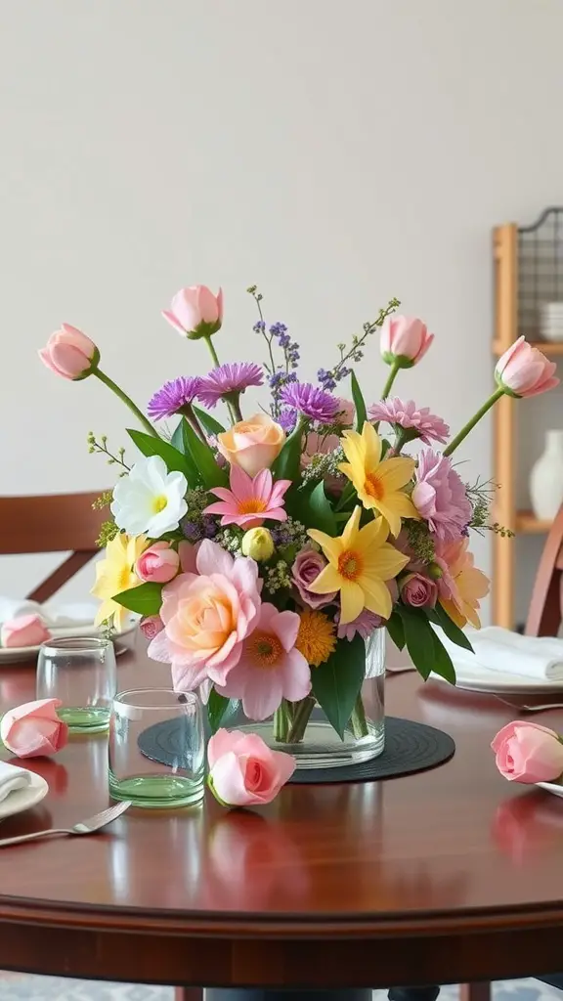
width of the floral centerpiece arrangement at (292, 523) (meters)?
~0.4 m
How far does the dark round placemat at (390, 763) extend at its longest (meters)?
~0.3 m
Quick check: width of the clear glass cylinder vase at (317, 726) (meters)?
~0.1 m
What's the distance from my viewpoint to the dark round placemat at (390, 763) (meters)?
~1.7 m
Compared to 0.1 m, is the empty glass tumbler at (156, 749) wider? Reply YES or NO.
NO
